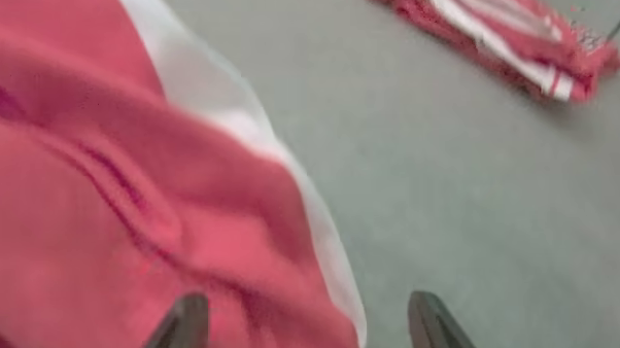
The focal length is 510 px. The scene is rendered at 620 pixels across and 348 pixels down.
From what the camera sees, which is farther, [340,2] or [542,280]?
[340,2]

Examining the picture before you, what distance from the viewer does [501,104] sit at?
14.47 inches

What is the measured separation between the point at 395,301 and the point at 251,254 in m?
0.111

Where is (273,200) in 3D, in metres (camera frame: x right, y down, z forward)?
(-0.008, 0.006, 0.118)

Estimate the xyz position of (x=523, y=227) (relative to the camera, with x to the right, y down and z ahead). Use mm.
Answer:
(115, 28, 269)

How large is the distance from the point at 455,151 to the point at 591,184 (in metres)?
0.100

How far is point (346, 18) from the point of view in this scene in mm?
418

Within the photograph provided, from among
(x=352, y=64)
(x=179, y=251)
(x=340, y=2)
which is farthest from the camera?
(x=340, y=2)

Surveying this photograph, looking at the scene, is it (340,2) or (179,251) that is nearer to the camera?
(179,251)

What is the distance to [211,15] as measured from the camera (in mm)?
361

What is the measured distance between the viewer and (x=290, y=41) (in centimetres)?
35.6

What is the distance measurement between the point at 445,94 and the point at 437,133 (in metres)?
0.052

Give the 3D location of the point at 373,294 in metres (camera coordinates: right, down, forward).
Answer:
(0.026, 0.049, 0.202)

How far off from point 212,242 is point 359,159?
6.47 inches

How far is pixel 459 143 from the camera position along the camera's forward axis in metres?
0.309

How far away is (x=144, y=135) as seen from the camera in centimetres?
11.2

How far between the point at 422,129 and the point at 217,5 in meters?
0.175

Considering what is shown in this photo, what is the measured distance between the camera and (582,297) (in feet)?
0.806

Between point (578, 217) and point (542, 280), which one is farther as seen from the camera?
point (578, 217)

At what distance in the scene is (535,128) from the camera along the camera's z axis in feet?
1.171

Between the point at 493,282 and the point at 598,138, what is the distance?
20.6 cm

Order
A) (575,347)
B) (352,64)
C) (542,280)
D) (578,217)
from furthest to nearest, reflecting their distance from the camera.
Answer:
(352,64) → (578,217) → (542,280) → (575,347)

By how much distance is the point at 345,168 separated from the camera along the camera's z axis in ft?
0.841
